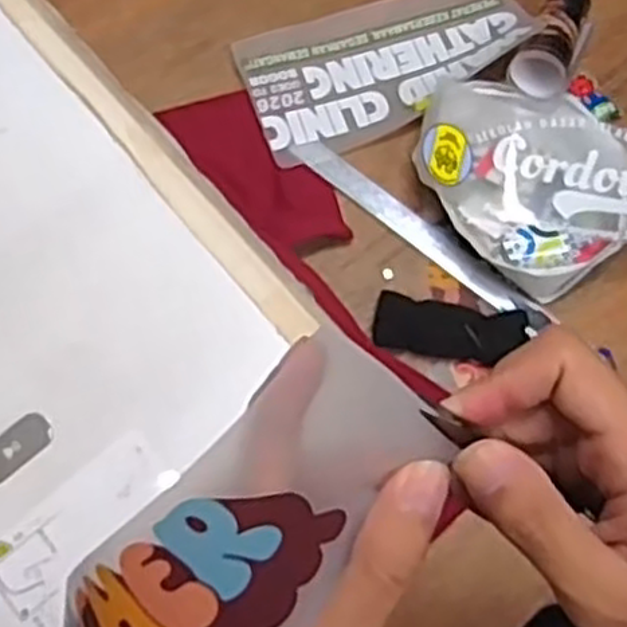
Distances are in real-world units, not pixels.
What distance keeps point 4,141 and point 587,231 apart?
47.4 centimetres

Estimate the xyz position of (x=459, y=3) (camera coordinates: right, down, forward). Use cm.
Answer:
(14.5, -30.8, 87.3)

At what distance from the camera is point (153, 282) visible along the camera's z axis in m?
0.616

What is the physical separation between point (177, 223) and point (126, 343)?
0.087 meters

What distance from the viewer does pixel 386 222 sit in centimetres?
80.7

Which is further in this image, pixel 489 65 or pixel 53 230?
pixel 489 65

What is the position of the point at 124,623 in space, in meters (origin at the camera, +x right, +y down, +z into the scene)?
(-0.050, 0.082, 0.257)

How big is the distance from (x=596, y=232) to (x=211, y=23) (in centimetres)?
40.7

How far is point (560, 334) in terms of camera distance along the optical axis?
10.67 inches

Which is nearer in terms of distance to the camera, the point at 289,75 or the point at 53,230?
the point at 53,230

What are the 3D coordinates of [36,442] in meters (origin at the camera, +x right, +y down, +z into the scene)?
(-0.171, 0.078, 0.585)

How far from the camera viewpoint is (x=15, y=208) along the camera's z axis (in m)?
0.627

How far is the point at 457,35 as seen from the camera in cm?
86.1

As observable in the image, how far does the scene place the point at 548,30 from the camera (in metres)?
0.793

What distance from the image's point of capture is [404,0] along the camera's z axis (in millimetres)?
869

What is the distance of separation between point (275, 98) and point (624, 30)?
0.357 metres

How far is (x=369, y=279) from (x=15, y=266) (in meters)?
0.308

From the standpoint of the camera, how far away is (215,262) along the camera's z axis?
0.618 meters

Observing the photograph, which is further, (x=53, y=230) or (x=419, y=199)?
(x=419, y=199)

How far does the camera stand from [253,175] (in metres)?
0.808

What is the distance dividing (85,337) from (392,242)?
0.307 m
